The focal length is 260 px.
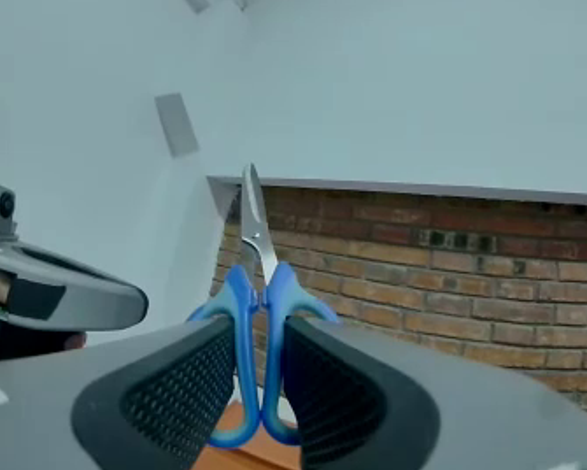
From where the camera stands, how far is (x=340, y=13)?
0.819 meters

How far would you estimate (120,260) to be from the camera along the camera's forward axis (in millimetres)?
763

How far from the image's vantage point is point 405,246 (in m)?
0.758

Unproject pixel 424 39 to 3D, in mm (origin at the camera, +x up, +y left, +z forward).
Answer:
(617, -452, 682)

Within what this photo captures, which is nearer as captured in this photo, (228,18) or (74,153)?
(74,153)

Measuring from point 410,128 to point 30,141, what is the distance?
1032 mm

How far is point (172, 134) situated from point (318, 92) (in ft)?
1.787

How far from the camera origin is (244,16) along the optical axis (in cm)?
89.7

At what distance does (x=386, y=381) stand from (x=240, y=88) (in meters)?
1.066

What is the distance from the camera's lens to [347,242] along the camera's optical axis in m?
0.823

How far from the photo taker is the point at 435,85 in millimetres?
652

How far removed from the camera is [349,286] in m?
0.796

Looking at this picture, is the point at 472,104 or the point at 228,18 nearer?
the point at 472,104

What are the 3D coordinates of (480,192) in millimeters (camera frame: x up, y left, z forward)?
(92, -472, 593)

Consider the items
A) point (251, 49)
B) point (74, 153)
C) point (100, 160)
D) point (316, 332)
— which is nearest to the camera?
point (316, 332)

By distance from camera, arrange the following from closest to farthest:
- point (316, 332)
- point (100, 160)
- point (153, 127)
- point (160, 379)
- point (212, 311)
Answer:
point (160, 379)
point (316, 332)
point (212, 311)
point (100, 160)
point (153, 127)

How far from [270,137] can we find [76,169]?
2.008 feet

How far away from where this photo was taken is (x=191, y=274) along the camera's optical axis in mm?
897

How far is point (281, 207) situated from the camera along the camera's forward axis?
930 mm

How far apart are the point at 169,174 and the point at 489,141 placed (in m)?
1.017

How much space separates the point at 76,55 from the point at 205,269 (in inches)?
32.94

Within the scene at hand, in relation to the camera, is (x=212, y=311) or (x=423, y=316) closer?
(x=212, y=311)

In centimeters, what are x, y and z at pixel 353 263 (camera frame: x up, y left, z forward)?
(-8.9, -18.0, 80.6)
